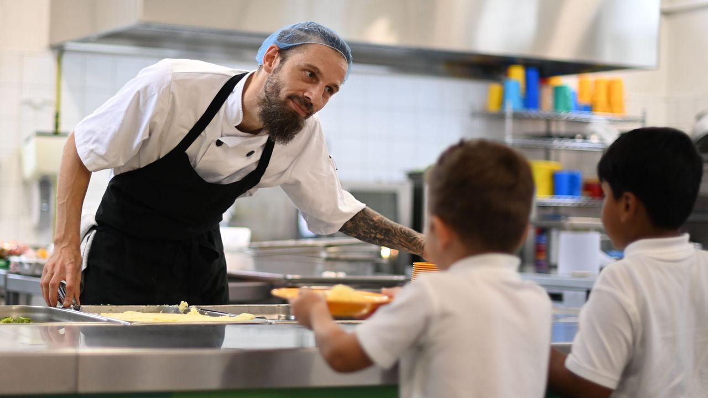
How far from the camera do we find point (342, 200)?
2.20 m

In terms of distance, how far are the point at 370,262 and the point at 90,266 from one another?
159 centimetres

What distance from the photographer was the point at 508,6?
186 inches

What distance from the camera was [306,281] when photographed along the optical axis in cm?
274

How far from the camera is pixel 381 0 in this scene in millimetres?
4367

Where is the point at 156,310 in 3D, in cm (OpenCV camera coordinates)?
(-39, 22, 170)

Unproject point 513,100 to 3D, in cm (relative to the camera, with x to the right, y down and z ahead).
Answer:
(93, -58, 508)

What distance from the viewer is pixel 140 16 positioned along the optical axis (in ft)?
12.4

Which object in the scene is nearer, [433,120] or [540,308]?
[540,308]

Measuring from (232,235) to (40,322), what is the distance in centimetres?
240

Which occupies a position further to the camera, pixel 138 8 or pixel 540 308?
pixel 138 8

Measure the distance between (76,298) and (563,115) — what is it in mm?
4060

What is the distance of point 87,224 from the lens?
2072 millimetres

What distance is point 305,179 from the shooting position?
7.13 feet

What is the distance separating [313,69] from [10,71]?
300 centimetres

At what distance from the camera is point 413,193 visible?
476 cm

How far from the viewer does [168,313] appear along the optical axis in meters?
1.69

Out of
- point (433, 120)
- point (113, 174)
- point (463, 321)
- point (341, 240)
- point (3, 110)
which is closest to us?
point (463, 321)

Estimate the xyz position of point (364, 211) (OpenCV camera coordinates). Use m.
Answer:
(0.03, 0.03, 2.18)

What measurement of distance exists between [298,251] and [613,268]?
225 cm

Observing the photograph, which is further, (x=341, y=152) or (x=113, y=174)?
(x=341, y=152)

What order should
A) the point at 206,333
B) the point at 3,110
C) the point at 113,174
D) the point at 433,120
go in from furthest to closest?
the point at 433,120 > the point at 3,110 > the point at 113,174 > the point at 206,333

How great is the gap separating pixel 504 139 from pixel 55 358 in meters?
4.56
